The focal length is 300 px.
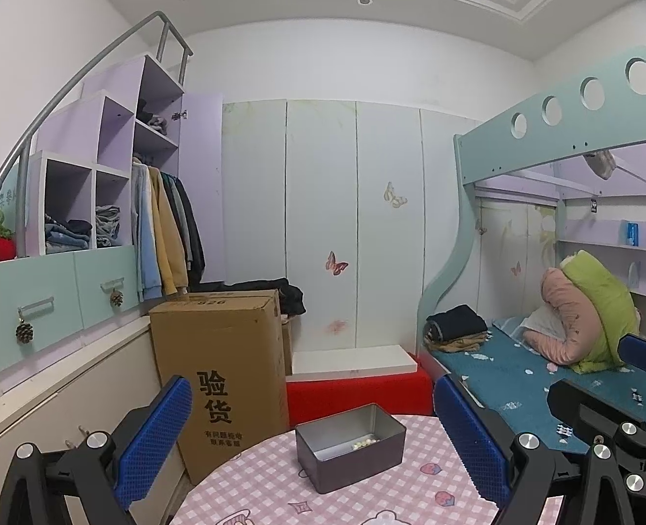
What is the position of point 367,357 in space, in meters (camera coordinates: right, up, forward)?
(0.248, -0.513, 1.582)

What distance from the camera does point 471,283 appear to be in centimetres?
173.6

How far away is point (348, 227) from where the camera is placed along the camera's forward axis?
168.2 cm

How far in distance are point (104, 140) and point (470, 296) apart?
215.0 centimetres

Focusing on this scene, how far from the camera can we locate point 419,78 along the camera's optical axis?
1644 mm

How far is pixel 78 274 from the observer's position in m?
0.689

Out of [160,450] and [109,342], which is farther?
[109,342]

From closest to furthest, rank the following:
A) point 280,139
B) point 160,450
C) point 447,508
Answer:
point 160,450
point 447,508
point 280,139

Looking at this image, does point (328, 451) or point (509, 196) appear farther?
point (509, 196)

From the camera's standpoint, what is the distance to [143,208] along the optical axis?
1.044 m

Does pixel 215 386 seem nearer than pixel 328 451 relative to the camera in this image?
No

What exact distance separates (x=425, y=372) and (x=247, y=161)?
1.507m

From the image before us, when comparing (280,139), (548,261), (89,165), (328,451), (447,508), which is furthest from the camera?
(548,261)

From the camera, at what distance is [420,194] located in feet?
5.535

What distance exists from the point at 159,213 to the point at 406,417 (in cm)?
116.5

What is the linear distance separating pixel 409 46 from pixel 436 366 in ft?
6.676

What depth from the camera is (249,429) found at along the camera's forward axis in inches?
38.60

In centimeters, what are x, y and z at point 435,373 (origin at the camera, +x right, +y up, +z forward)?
(60.4, -58.0, 145.4)

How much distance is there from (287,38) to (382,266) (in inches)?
63.09

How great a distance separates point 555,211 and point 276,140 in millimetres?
1995

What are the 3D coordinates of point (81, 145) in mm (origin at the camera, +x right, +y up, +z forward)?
(-834, 441, 748)

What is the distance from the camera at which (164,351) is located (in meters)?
0.940

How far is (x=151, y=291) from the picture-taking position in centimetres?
105.0
